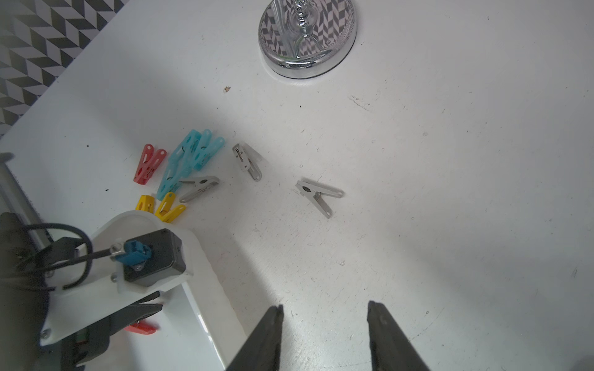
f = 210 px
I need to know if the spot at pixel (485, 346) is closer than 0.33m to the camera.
yes
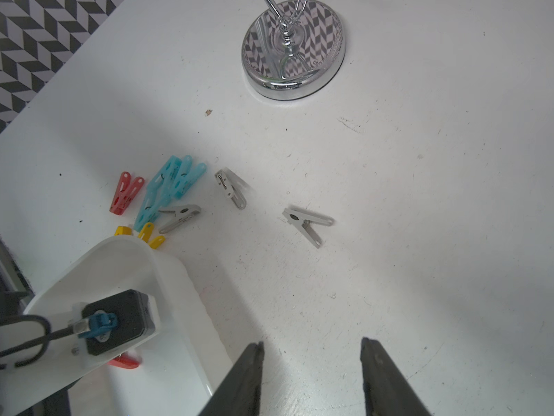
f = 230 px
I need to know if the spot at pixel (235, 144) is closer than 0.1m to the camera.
no
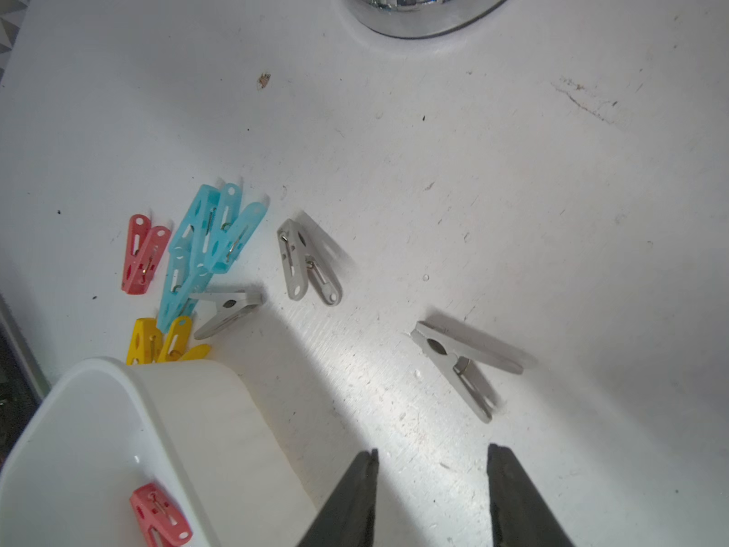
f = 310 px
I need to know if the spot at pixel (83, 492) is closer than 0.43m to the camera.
yes
